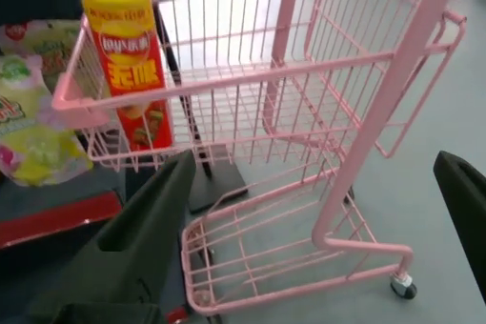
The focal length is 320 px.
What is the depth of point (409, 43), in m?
0.349
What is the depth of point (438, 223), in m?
1.119
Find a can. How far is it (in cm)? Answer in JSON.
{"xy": [120, 18], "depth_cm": 32.1}
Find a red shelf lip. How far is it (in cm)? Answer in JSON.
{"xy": [96, 209], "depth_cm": 54.2}
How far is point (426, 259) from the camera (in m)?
1.029
